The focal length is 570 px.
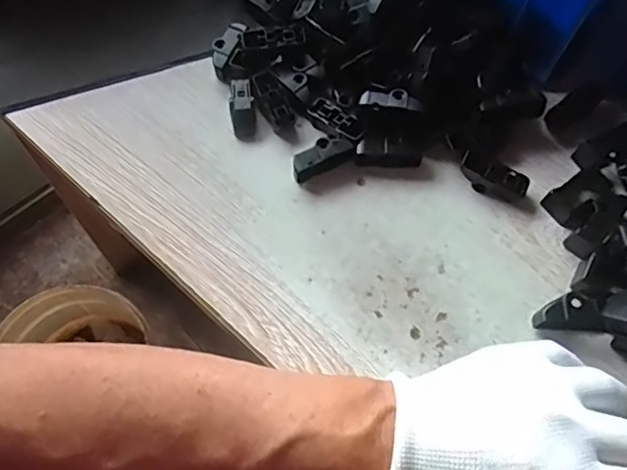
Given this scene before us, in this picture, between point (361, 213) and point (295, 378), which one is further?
point (361, 213)

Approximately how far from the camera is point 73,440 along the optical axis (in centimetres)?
27.1

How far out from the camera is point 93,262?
1169 mm

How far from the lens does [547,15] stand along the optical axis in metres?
0.396

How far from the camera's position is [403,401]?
305 millimetres

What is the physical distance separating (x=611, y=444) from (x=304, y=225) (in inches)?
8.42

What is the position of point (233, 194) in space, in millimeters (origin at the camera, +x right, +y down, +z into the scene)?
(-58, -29, 401)

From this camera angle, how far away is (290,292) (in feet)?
1.228

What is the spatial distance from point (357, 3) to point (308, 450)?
303 mm

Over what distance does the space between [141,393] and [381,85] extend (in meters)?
0.260

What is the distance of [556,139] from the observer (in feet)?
1.415

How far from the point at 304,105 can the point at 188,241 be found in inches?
5.23

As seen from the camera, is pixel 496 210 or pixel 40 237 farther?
pixel 40 237

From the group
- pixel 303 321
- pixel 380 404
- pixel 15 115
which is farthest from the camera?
pixel 15 115

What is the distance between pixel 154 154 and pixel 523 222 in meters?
0.268

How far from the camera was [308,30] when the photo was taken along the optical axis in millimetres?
422

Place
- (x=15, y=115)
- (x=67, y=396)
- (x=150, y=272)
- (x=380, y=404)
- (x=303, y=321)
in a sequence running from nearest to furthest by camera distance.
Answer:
1. (x=67, y=396)
2. (x=380, y=404)
3. (x=303, y=321)
4. (x=15, y=115)
5. (x=150, y=272)

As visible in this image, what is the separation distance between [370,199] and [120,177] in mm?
180

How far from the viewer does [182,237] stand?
387 millimetres

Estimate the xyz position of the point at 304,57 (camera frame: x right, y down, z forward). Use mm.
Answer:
(-7, -136, 431)

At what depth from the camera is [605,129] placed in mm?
425

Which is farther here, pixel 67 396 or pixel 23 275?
pixel 23 275

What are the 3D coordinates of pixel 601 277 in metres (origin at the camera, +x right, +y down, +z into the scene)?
(0.182, 0.027, 0.372)
